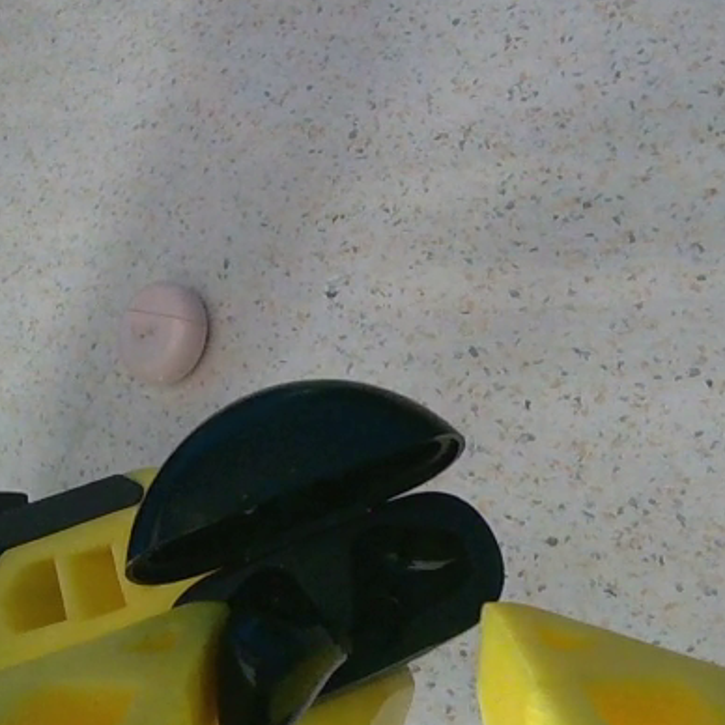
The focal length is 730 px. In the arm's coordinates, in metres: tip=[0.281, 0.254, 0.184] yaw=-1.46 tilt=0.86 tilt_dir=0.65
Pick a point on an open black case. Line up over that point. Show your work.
Open black case: at (344, 559)
Spot straight below the gripper: (353, 639)
Error right in the image ~ -0.004 m
Error up in the image ~ 0.009 m
Image right, in the arm's axes = (cos(yaw), sin(yaw)) = (cos(-1.46), sin(-1.46)) = (0.111, -0.994)
Image up, in the arm's axes = (-sin(yaw), cos(yaw)) = (0.994, 0.111)
Move = error right * image right + error up * image up = -0.004 * (0.111, -0.994) + 0.009 * (0.994, 0.111) = (0.009, 0.005) m
Target = tip + move = (0.281, 0.254) + (0.009, 0.005) = (0.290, 0.259) m
Distance to move = sqrt(0.009**2 + 0.005**2) = 0.010 m
Lined up already (within 0.02 m)? 0.010 < 0.02, so yes
